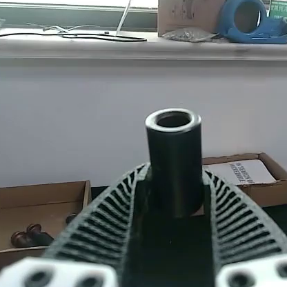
Width across the upright black sleeve located at (172, 143), please.
A: 2 cm
B: 3 cm

A

How long do you think the upright black sleeve located at (172, 143) is?
A: 2 cm
B: 8 cm
C: 4 cm
D: 14 cm

C

At what distance from the camera does the upright black sleeve located at (172, 143) appear?
A: 23 cm
B: 5 cm
C: 3 cm
D: 11 cm

D

